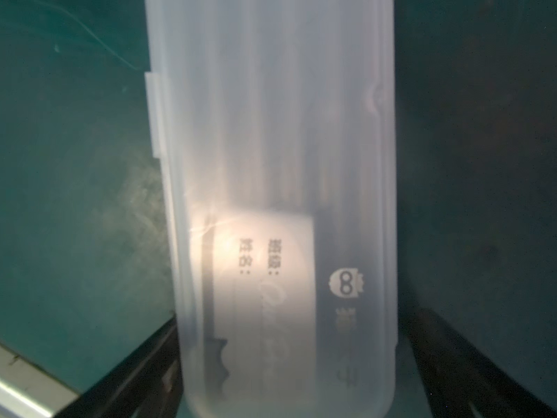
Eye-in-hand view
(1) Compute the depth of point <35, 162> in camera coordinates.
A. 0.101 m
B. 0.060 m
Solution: A
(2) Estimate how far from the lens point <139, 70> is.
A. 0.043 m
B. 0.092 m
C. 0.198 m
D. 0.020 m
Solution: B
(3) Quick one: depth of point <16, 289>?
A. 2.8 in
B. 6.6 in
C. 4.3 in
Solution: C
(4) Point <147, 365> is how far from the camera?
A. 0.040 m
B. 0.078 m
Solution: B
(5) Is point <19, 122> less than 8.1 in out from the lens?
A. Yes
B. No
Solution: A
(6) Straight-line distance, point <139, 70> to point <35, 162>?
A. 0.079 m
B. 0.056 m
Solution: B
